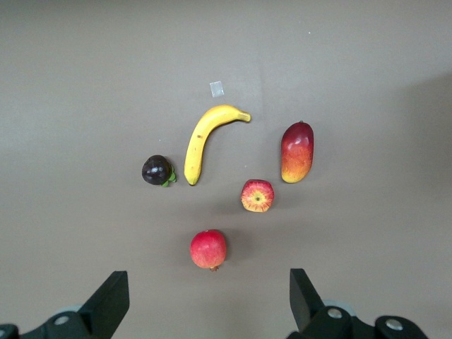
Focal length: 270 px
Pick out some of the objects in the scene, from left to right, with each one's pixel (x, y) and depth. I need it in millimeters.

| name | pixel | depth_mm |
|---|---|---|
| red apple | [208, 248] | 548 |
| yellow banana | [217, 116] | 541 |
| clear tape piece | [217, 89] | 567 |
| red apple | [256, 195] | 530 |
| red mango | [297, 143] | 513 |

